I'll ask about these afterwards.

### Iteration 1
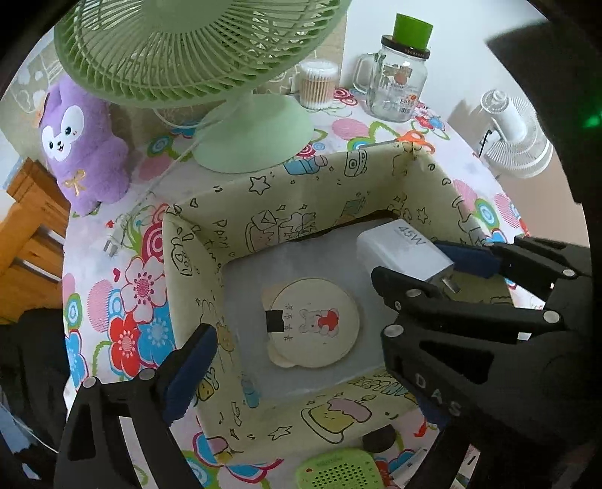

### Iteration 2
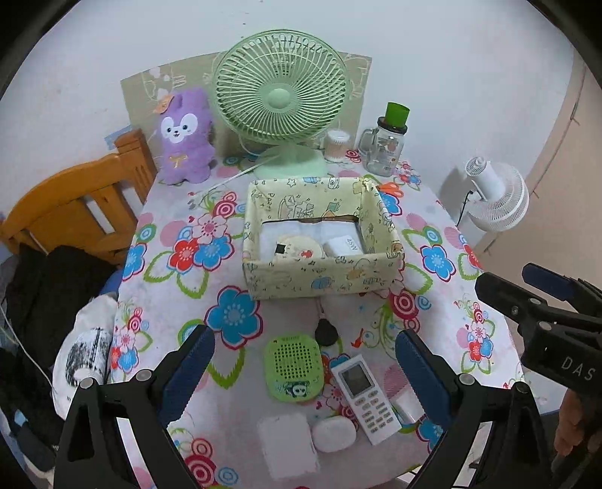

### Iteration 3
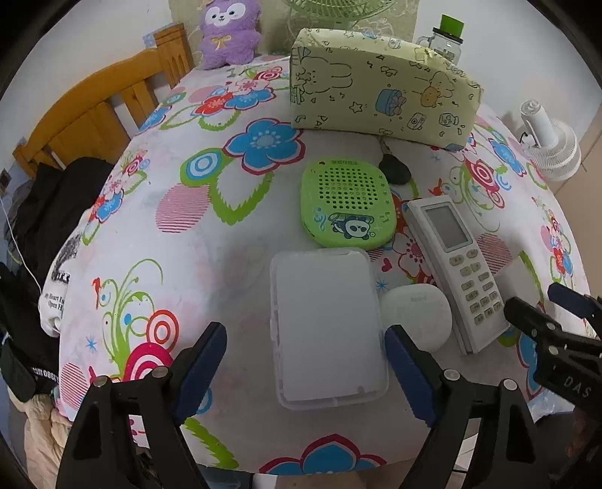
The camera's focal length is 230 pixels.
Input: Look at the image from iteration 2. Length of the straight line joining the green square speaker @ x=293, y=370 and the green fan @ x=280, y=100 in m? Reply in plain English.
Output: About 0.374 m apart.

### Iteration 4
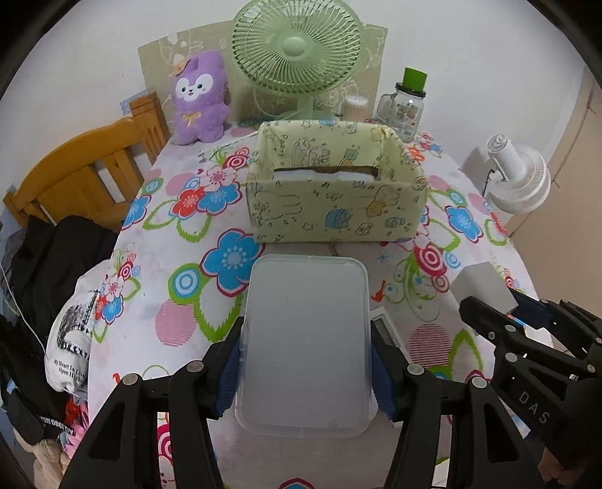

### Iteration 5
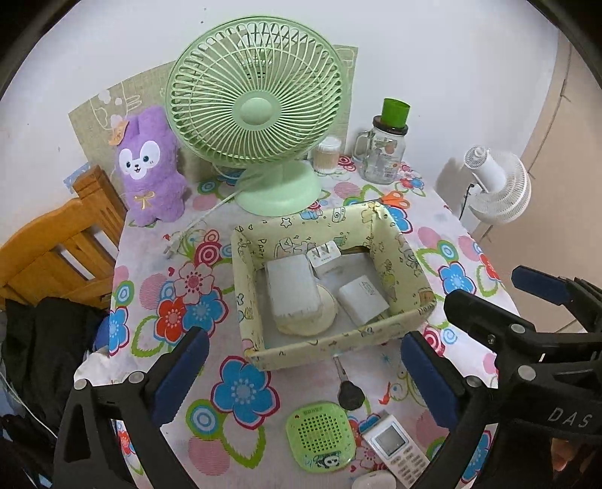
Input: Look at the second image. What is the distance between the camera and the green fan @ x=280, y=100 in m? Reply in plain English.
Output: That's 0.276 m.
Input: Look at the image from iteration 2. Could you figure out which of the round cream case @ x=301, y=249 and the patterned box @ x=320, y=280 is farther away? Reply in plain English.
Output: That's the round cream case.
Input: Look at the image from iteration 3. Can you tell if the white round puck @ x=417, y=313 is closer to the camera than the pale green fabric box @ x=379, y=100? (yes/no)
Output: Yes.
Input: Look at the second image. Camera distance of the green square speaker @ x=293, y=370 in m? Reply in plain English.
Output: 0.269 m or so.
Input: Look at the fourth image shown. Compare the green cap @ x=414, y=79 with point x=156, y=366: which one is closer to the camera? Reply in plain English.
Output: Point x=156, y=366, it seems.
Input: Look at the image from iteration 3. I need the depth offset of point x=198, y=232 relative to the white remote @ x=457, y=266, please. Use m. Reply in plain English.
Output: Point x=198, y=232 is 0.034 m farther back.
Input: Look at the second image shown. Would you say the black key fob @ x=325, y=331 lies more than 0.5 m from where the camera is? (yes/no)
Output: No.
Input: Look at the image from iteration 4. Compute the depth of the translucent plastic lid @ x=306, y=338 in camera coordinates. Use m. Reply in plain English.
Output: Close to 0.094 m.
